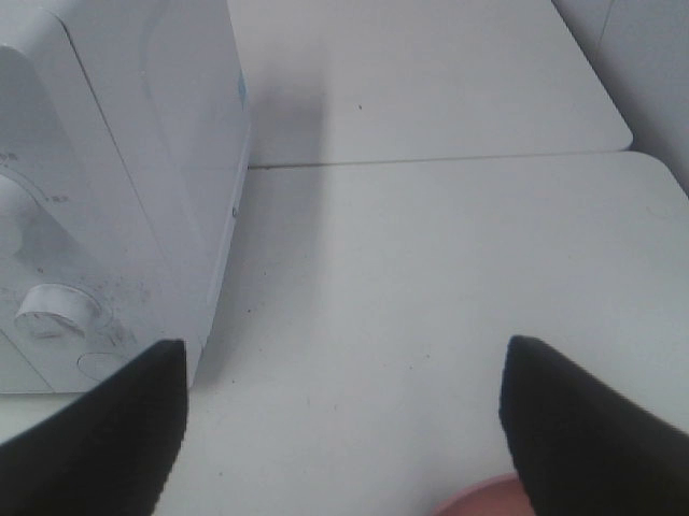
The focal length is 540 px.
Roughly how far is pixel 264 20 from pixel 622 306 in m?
0.614

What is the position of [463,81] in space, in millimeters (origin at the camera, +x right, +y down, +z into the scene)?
(141, -186, 639)

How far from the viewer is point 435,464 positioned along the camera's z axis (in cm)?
32.8

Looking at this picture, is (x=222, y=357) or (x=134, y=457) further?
(x=222, y=357)

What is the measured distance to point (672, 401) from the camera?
351 mm

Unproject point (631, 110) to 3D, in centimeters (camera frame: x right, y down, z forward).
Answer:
(31.0, -13.8, 58.7)

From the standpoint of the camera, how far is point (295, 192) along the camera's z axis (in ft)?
1.692

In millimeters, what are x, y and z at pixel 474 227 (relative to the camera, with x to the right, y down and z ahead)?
(114, -9, 471)

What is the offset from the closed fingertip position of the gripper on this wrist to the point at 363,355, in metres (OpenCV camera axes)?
(0.014, 0.053, 0.265)

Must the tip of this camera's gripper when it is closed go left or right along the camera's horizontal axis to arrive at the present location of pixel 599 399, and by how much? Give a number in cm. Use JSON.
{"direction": "right", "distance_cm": 4.2}

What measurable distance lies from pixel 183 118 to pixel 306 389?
197mm

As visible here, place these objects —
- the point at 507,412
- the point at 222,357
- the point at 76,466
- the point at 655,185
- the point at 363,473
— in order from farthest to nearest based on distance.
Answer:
the point at 655,185, the point at 222,357, the point at 363,473, the point at 507,412, the point at 76,466

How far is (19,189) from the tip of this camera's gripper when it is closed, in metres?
0.183

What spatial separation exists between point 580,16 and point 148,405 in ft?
2.530

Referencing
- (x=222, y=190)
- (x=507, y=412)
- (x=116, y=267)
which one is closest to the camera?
(x=507, y=412)

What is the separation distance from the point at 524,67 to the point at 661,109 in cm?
17.1

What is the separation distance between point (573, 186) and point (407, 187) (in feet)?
0.502

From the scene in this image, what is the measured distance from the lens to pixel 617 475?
0.077 meters

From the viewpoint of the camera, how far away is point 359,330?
1.314ft

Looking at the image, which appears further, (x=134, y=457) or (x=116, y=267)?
(x=116, y=267)

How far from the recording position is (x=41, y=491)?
0.064 meters

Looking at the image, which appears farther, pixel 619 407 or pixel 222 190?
pixel 222 190

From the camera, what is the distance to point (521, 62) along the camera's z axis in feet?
2.172

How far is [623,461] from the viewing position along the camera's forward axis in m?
0.076

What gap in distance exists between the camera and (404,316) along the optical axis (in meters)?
0.407

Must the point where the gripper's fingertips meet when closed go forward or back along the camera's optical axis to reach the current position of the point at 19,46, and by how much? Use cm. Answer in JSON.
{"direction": "forward", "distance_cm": 7.3}

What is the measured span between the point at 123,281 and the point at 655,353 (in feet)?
1.141
